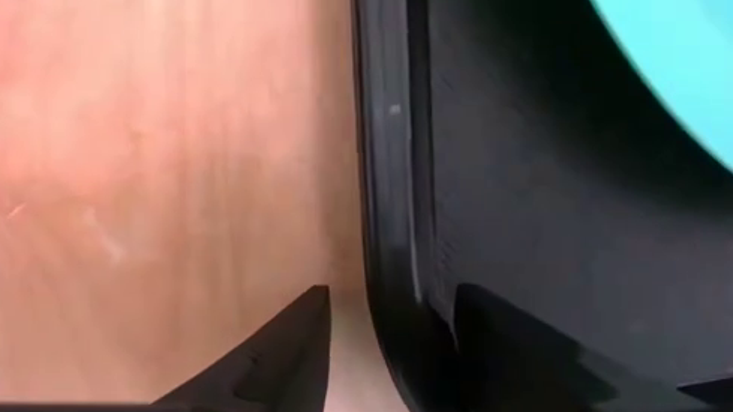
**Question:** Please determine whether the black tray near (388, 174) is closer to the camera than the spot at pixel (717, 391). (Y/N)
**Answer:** Y

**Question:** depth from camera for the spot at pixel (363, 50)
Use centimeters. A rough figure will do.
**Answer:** 9 cm

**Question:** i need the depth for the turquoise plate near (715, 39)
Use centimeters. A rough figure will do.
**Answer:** 11 cm

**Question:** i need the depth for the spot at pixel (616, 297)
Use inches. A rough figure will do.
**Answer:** 5 in

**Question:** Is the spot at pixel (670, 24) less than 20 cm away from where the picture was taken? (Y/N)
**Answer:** Y

